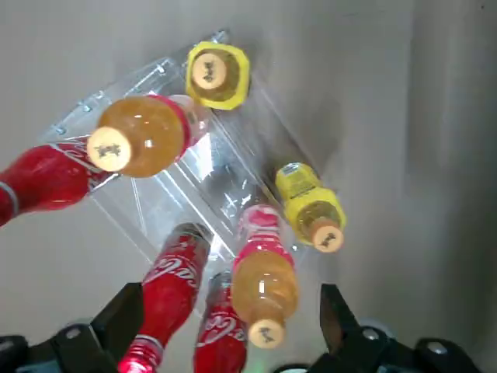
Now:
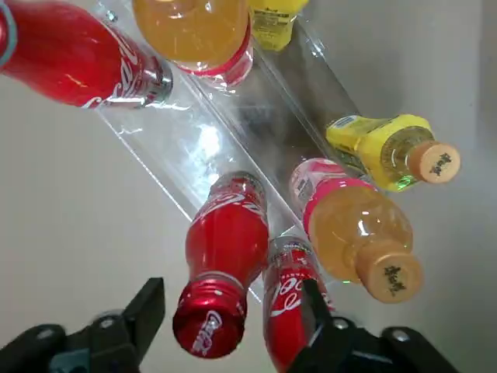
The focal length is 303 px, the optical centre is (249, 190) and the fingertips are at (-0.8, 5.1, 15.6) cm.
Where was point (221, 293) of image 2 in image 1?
[142, 354]
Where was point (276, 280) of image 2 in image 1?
[208, 314]
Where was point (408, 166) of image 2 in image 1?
[309, 235]
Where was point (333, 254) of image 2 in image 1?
[241, 306]
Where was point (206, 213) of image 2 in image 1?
[149, 280]
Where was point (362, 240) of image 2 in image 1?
[258, 301]
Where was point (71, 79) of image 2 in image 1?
[56, 201]
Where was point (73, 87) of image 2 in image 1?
[57, 203]
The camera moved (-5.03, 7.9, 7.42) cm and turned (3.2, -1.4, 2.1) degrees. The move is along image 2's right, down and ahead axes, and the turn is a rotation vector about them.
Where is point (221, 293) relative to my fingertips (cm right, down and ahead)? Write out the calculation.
Same point in image 1: (142, 354)
Lens distortion: small
With the camera's turn undone = (142, 354) rotated by (-3.2, 1.4, -2.1) degrees = (153, 379)
Parallax in y = 379 - 293 = 86 px
Pixels from centre = 379 - 190 = 189 px
Depth = (focal length * move down - pixels from centre * move ahead) / parallax = (303 * 7.9 - 189 * 7.42) / 86 = (2393.7 - 1402.38) / 86 = 991.32 / 86 = 11.5 cm
Right of the camera = (x - centre x) * depth / focal length = (221 - 249) * 11.5 / 303 = -1.1 cm
Down from the camera = (y - centre y) * depth / focal length = (293 - 190) * 11.5 / 303 = 3.9 cm
From the fingertips = (right, down, depth) - fingertips = (-1.1, 3.9, 11.5) - (-0.8, 5.1, 15.6) = (-0.3, -1.2, -4.1) cm
Between the fingers? maybe
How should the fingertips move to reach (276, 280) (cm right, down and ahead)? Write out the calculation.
Same point in image 1: (208, 314)
Lens distortion: small
With the camera's turn undone = (208, 314) rotated by (-3.2, 1.4, -2.1) degrees = (220, 335)
Parallax in x = 220 - 276 = -56 px
Pixels from centre = 220 - 249 = -29 px
Depth = (focal length * move right - pixels from centre * move ahead) / parallax = (303 * (-5.03) - (-29) * 7.42) / (-56) = (-1524.09 - (-215.18)) / (-56) = -1308.91 / (-56) = 23.4 cm
Right of the camera = (x - centre x) * depth / focal length = (276 - 249) * 23.4 / 303 = 2.1 cm
Down from the camera = (y - centre y) * depth / focal length = (280 - 190) * 23.4 / 303 = 7.0 cm
From the fingertips = (right, down, depth) - fingertips = (2.1, 7.0, 23.4) - (-0.8, 5.1, 15.6) = (2.9, 1.9, 7.8) cm
Between the fingers? no
